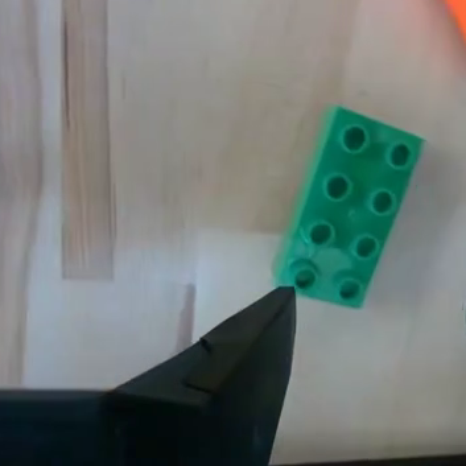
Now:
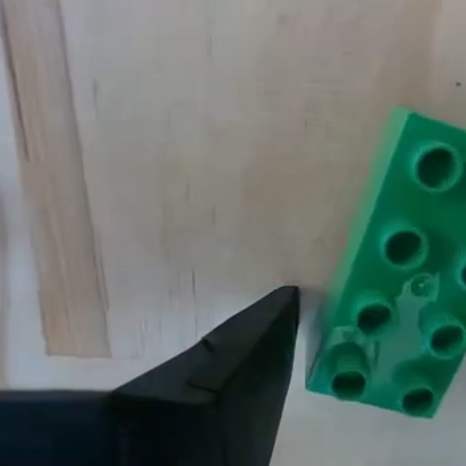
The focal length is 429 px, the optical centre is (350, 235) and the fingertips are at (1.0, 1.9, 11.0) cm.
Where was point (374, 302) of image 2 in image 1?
[321, 223]
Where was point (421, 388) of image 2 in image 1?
[352, 281]
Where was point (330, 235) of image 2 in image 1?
[287, 175]
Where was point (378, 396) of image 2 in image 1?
[323, 289]
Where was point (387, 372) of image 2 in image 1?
[330, 272]
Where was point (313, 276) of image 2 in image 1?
[275, 201]
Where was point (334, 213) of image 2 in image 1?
[288, 164]
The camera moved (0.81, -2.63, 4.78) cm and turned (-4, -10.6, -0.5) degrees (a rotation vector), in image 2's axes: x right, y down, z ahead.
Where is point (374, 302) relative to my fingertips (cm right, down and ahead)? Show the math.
Same point in image 1: (321, 223)
Lens distortion: small
With the camera's turn undone = (321, 223) rotated by (4, 10.6, 0.5) degrees = (401, 193)
Parallax in y = 193 - 302 = -109 px
Pixels from centre = 193 - 235 = -42 px
Depth = (focal length * move down - pixels from centre * move ahead) / parallax = (429 * (-2.63) - (-42) * 4.78) / (-109) = (-1128.27 - (-200.76)) / (-109) = -927.51 / (-109) = 8.5 cm
Right of the camera = (x - centre x) * depth / focal length = (374 - 350) * 8.5 / 429 = 0.5 cm
Down from the camera = (y - centre y) * depth / focal length = (302 - 235) * 8.5 / 429 = 1.3 cm
From the fingertips = (right, down, depth) - fingertips = (0.5, 1.3, 8.5) - (1.0, 1.9, 11.0) = (-0.5, -0.6, -2.5) cm
Would closing now pinch that exact spot? maybe
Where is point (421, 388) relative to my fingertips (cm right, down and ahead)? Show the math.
Same point in image 1: (352, 281)
Lens distortion: small
With the camera's turn undone = (352, 281) rotated by (4, 10.6, 0.5) degrees = (432, 252)
Parallax in y = 252 - 388 = -136 px
Pixels from centre = 252 - 235 = 17 px
Depth = (focal length * move down - pixels from centre * move ahead) / parallax = (429 * (-2.63) - 17 * 4.78) / (-136) = (-1128.27 - 81.26) / (-136) = -1209.53 / (-136) = 8.9 cm
Right of the camera = (x - centre x) * depth / focal length = (421 - 350) * 8.9 / 429 = 1.5 cm
Down from the camera = (y - centre y) * depth / focal length = (388 - 235) * 8.9 / 429 = 3.2 cm
From the fingertips = (right, down, depth) - fingertips = (1.5, 3.2, 8.9) - (1.0, 1.9, 11.0) = (0.5, 1.3, -2.1) cm
Would closing now pinch that exact spot? yes
